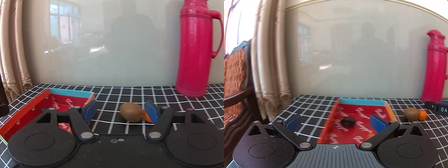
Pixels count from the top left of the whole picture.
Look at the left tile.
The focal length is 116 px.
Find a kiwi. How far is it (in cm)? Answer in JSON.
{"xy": [131, 114], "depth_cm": 25.2}
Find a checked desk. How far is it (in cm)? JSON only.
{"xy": [201, 109], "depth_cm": 27.7}
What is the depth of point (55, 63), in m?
0.52
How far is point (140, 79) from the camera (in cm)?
48.8
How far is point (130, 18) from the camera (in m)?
0.41
